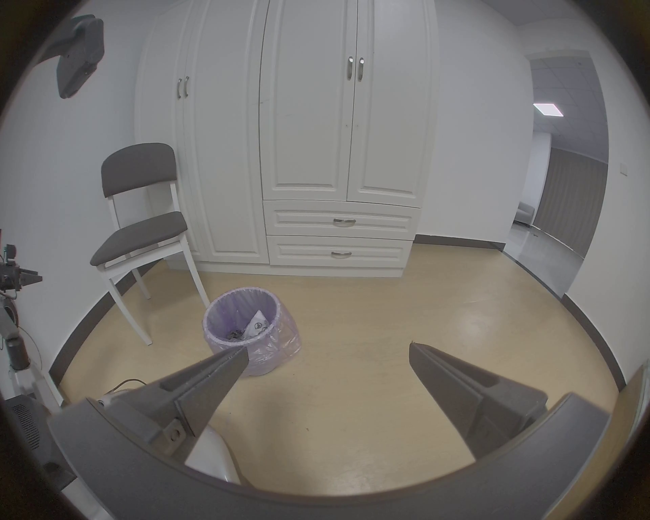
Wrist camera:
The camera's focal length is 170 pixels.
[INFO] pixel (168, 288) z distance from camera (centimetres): 82.8
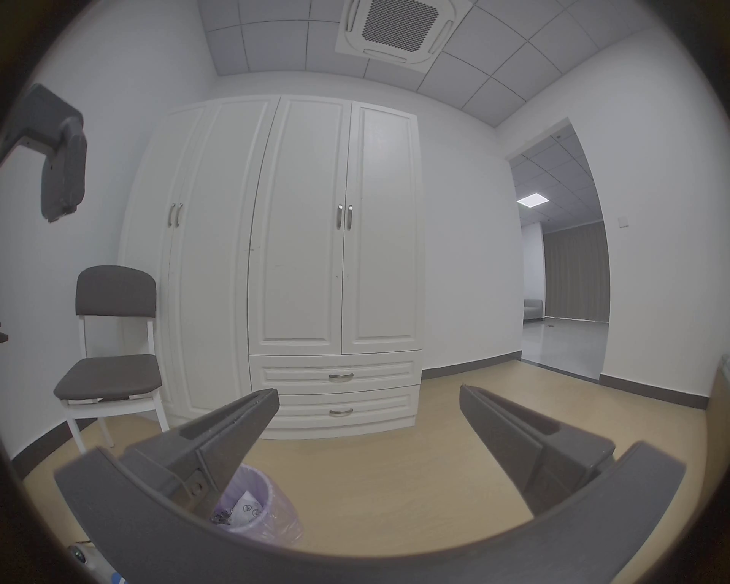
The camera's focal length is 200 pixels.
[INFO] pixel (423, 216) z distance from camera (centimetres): 92.3
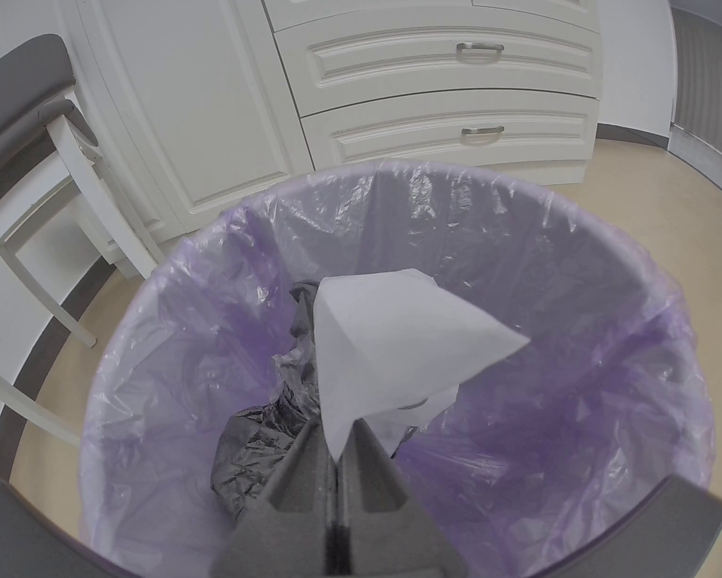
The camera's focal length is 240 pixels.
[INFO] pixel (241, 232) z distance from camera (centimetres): 13.6
